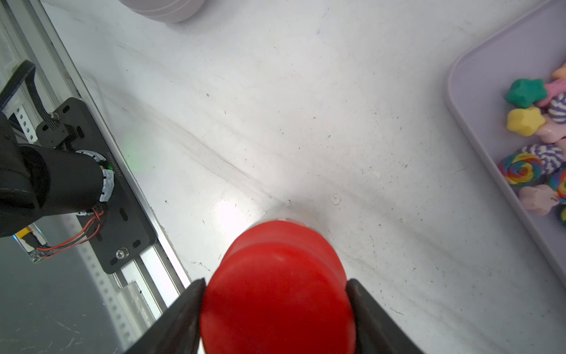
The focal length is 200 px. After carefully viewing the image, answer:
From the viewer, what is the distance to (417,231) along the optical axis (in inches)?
7.50

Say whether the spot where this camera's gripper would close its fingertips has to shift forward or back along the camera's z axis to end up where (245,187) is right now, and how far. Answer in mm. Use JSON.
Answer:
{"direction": "forward", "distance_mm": 121}

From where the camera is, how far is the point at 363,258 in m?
0.197

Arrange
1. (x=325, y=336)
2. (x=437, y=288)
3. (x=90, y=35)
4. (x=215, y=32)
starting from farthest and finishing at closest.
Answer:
(x=90, y=35) → (x=215, y=32) → (x=437, y=288) → (x=325, y=336)

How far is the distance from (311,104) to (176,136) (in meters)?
0.157

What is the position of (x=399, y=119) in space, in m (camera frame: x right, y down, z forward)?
(0.124, -0.053, 0.196)

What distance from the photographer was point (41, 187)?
16.2 cm

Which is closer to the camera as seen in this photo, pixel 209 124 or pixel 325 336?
pixel 325 336

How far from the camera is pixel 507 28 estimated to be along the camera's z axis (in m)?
0.176

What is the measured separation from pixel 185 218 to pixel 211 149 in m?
0.079

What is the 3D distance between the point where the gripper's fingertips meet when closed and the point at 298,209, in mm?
116

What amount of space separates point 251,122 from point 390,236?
0.179m

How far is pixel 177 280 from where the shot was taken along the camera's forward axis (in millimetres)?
224

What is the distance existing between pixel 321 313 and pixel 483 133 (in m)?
0.224

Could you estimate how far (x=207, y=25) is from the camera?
0.753 feet

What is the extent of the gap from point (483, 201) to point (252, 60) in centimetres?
26.3

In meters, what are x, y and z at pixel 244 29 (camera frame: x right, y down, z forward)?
(-0.034, -0.155, 0.223)

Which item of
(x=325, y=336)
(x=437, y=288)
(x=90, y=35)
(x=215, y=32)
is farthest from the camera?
(x=90, y=35)

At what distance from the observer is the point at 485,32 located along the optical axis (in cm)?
18.7

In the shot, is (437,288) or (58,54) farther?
(58,54)

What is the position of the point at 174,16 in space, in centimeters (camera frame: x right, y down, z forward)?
(-10.7, -15.9, 21.0)

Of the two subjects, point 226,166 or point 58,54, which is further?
point 58,54

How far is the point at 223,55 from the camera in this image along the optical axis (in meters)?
0.225

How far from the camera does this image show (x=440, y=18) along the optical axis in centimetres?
19.4

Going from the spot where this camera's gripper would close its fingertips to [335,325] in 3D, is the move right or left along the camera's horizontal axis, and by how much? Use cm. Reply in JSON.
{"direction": "right", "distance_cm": 2.2}

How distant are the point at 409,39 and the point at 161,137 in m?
0.283

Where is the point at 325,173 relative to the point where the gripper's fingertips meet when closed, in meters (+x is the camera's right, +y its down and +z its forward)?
(0.051, -0.054, 0.110)
